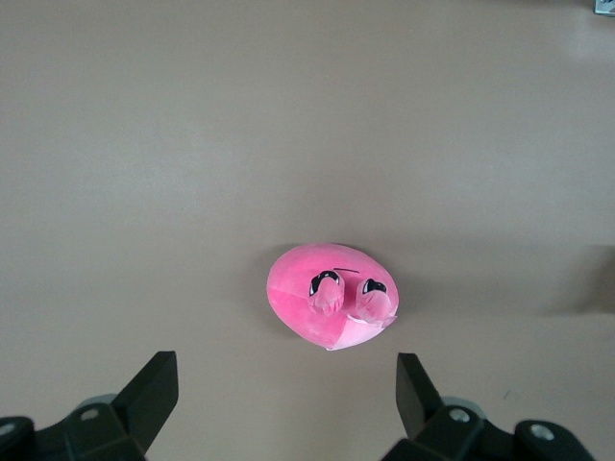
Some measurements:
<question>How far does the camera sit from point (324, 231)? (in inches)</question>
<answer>Around 24.2 in.</answer>
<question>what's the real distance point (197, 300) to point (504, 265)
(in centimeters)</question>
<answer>About 52.0 cm, straight-line.</answer>
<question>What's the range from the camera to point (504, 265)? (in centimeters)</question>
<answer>63.1 cm or so.</answer>
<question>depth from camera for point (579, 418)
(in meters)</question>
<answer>About 0.660 m from the camera.</answer>
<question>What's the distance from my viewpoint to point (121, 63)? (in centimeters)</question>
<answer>57.9 cm, roughly.</answer>
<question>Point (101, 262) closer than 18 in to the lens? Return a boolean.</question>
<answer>False</answer>
